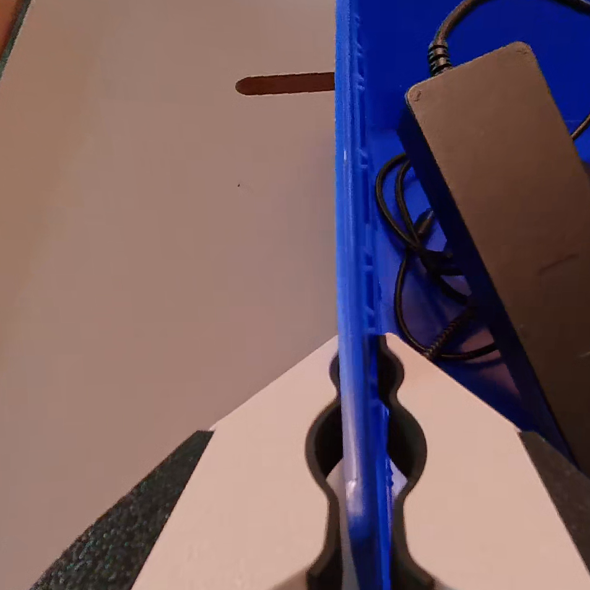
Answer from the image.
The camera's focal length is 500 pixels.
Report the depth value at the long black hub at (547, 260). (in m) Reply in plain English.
The long black hub at (547, 260) sits about 0.155 m away.
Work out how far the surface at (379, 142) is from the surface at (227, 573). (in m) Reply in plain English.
0.283 m
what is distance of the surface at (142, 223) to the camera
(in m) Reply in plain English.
It's roughly 0.295 m from the lens.
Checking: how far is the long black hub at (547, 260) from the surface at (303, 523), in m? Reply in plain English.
I get 0.124 m.
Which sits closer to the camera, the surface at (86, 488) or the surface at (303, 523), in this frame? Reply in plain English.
It looks like the surface at (303, 523) is nearer.
